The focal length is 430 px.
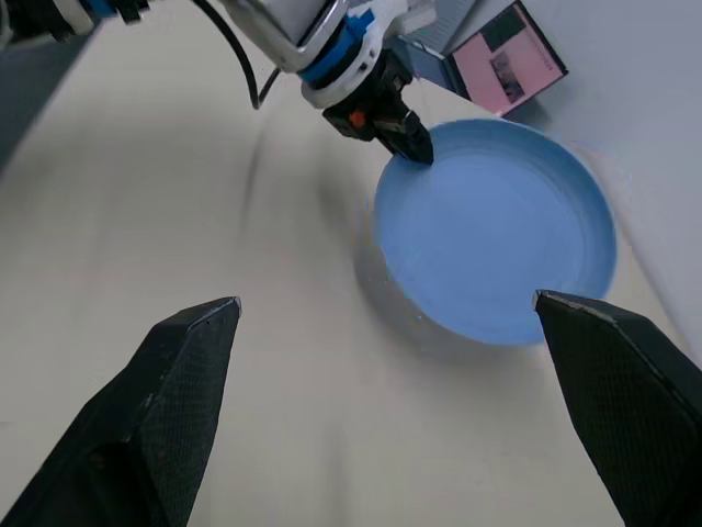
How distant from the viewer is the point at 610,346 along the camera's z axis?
0.072m

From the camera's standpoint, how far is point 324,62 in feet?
0.890

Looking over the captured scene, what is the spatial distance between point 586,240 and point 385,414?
0.212 metres

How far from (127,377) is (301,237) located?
0.308 meters

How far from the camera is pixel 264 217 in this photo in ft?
1.195

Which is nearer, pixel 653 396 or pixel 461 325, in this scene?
pixel 653 396

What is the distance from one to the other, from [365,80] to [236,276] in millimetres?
165

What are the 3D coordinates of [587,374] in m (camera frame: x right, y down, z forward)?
(0.046, 0.021, 0.079)

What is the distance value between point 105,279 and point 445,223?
0.816ft

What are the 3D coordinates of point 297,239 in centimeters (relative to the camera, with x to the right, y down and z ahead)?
(-3.9, -1.9, 36.7)

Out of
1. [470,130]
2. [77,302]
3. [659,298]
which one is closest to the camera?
[77,302]

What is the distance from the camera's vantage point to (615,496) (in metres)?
0.072

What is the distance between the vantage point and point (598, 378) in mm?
76

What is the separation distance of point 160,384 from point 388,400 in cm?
27.6

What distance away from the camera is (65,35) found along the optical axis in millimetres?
237

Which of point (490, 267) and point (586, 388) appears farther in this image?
point (490, 267)

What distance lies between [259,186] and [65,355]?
20.3 centimetres

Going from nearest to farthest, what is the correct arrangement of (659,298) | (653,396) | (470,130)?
(653,396), (470,130), (659,298)

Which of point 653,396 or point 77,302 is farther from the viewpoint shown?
point 77,302

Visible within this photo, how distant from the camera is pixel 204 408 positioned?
7.9cm

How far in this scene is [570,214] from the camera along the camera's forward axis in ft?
1.158

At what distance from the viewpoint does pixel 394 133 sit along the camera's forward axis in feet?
1.037

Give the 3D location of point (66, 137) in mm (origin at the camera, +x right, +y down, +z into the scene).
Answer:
(-209, -94, 321)
